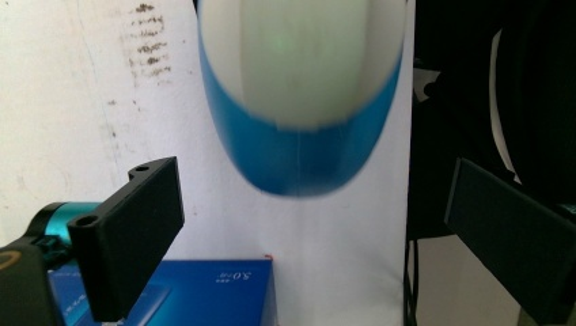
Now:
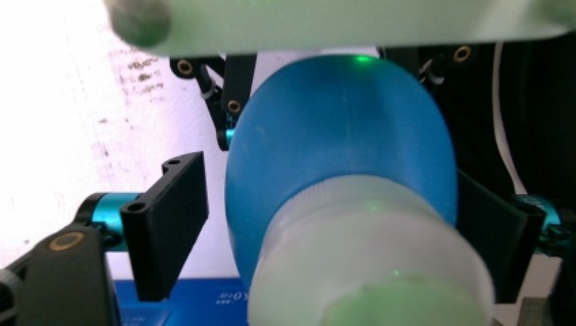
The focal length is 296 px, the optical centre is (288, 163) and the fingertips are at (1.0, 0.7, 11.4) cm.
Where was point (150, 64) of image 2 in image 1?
[158, 48]
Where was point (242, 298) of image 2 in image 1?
[241, 277]
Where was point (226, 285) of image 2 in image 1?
[225, 266]
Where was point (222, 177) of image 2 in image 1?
[224, 159]
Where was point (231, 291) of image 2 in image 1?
[231, 271]
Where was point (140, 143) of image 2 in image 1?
[147, 124]
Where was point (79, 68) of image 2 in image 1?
[90, 51]
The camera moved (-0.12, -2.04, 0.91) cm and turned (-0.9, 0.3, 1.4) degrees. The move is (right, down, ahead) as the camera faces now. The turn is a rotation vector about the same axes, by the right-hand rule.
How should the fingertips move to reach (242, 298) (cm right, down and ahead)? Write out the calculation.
In image 1: (241, 277)
Lens distortion: small
Without the rotation = (241, 277) rotated by (0.9, -0.3, -1.4) degrees = (242, 273)
Shift in y = 273 - 298 = -25 px
Pixels from centre = 273 - 163 = 110 px
Depth = (focal length × move down - pixels from centre × move ahead) / shift = (296 × (-2.04) - 110 × 0.91) / (-25) = (-603.84 - 100.1) / (-25) = -703.94 / (-25) = 28.2 cm
Right of the camera = (x - centre x) × depth / focal length = (242 - 288) × 28.2 / 296 = -4.4 cm
Down from the camera = (y - centre y) × depth / focal length = (298 - 163) × 28.2 / 296 = 12.9 cm
From the fingertips = (right, down, depth) - fingertips = (-4.4, 12.9, 28.2) - (1.0, 0.7, 11.4) = (-5.4, 12.2, 16.8) cm
If I closed now, would that point be between the fingertips? no
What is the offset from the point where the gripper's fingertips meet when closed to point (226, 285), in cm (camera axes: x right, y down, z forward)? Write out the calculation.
In image 1: (225, 266)
Lens distortion: small
Without the rotation = (225, 266) rotated by (0.9, -0.3, -1.4) degrees = (226, 262)
Shift in y = 262 - 285 = -23 px
Pixels from centre = 262 - 163 = 99 px
Depth = (focal length × move down - pixels from centre × move ahead) / shift = (296 × (-2.04) - 99 × 0.91) / (-23) = (-603.84 - 90.09) / (-23) = -693.93 / (-23) = 30.2 cm
Right of the camera ≈ -6.4 cm
Down from the camera ≈ 12.6 cm
From the fingertips = (right, down, depth) - fingertips = (-6.4, 12.6, 30.2) - (1.0, 0.7, 11.4) = (-7.4, 11.9, 18.8) cm
If I closed now, would that point be between the fingertips? no
